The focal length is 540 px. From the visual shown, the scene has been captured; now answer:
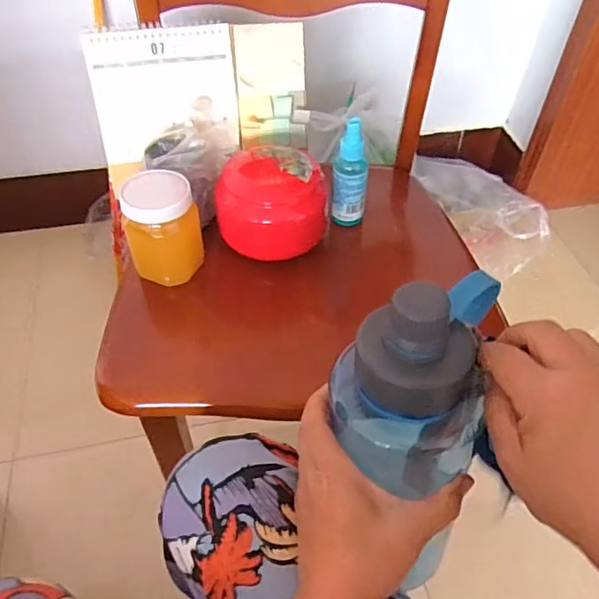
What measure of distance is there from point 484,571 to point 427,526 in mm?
537

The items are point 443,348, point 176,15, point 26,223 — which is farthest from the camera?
point 26,223

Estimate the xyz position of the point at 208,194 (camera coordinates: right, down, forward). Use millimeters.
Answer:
(-106, -123, 633)

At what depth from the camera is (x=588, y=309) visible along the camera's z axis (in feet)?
3.743

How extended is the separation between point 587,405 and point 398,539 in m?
0.140

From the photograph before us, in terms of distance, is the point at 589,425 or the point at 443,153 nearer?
the point at 589,425

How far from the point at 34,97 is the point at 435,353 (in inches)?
48.16

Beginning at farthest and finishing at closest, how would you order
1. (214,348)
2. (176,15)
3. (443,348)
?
(176,15)
(214,348)
(443,348)

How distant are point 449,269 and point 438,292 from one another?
359mm

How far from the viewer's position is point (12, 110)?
1.207 metres

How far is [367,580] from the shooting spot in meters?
0.326

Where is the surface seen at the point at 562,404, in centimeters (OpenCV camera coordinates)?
(14.0, 5.6, 28.6)

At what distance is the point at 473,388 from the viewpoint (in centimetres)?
34.6

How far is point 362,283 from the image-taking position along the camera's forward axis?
59.4 centimetres

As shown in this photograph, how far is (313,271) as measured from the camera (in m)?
0.618

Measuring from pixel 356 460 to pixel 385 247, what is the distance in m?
0.330

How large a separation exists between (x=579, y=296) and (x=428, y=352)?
0.965 m

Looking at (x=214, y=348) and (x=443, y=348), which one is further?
(x=214, y=348)

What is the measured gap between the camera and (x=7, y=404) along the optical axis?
0.956m

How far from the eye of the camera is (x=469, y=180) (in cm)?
119.4

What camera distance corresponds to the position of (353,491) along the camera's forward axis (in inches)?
13.74

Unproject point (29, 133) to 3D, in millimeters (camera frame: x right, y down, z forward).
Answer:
(-627, -385, 1250)

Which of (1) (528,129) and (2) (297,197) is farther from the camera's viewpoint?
(1) (528,129)
